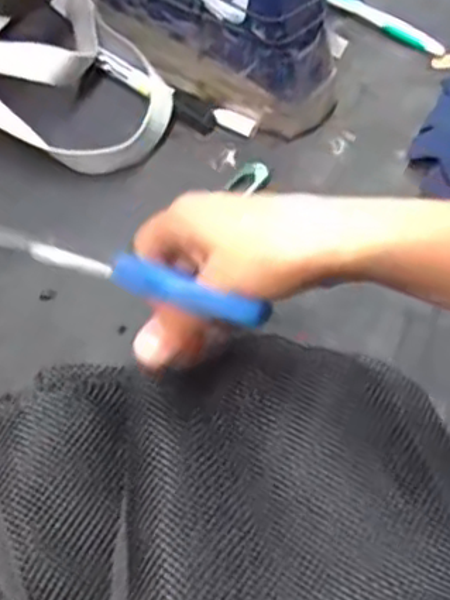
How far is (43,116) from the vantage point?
590mm

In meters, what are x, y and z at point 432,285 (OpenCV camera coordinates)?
(0.094, -0.006, 0.364)

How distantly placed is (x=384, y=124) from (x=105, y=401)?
28.6 cm

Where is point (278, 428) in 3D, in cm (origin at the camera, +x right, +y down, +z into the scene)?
(2.8, 6.7, 42.8)

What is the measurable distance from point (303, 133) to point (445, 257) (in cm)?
24.6

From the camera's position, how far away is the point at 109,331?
19.51 inches

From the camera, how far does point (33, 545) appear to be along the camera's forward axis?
0.362 m

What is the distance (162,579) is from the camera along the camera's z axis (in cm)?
36.5

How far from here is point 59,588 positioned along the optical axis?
35.1cm

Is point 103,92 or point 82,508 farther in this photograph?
point 103,92

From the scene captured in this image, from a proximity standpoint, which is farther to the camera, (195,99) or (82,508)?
(195,99)

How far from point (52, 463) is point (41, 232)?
21.8cm

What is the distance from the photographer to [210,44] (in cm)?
55.5

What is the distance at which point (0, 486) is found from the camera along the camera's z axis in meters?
0.381

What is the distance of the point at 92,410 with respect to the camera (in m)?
0.420

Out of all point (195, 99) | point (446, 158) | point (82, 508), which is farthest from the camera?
point (195, 99)

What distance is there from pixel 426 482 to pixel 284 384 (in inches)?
3.58

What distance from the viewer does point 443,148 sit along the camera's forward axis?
21.23 inches

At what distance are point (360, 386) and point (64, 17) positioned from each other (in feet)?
1.384

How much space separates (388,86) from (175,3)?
16.7 centimetres

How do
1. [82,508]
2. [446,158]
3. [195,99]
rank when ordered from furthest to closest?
[195,99]
[446,158]
[82,508]

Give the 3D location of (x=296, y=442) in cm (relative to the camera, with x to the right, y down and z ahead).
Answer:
(3.8, 7.4, 42.3)

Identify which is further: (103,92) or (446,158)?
(103,92)
